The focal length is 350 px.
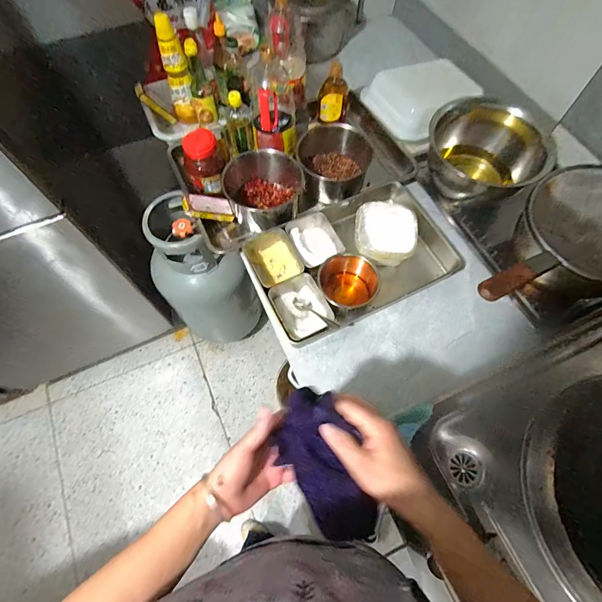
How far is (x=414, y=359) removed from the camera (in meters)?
0.754

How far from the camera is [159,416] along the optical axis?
1.487 m

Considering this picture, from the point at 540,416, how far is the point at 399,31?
5.175 ft

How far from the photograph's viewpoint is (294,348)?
0.785 meters

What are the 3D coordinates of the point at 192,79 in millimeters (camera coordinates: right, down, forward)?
(-327, -666, 1061)

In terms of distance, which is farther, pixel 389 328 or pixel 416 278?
pixel 416 278

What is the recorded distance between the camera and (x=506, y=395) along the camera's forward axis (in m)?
0.714

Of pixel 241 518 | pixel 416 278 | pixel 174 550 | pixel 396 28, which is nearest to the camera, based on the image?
pixel 174 550

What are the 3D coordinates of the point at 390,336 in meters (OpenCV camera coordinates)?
(0.203, 0.080, 0.798)

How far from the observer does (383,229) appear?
0.877 m

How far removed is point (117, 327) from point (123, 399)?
0.312 meters

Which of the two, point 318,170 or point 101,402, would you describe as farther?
point 101,402

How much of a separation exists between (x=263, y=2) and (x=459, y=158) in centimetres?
109.4

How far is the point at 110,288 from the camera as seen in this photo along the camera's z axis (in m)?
1.399

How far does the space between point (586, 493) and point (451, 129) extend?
34.92 inches

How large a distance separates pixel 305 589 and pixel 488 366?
2.116ft

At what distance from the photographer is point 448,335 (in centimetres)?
80.1

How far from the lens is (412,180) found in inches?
39.86

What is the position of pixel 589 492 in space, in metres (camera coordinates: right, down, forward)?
(0.571, 0.379, 0.699)

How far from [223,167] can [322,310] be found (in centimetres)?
45.2

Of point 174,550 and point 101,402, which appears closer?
point 174,550

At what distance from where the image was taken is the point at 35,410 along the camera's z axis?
1.526m

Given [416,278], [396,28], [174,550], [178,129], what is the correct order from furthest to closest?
[396,28] → [178,129] → [416,278] → [174,550]
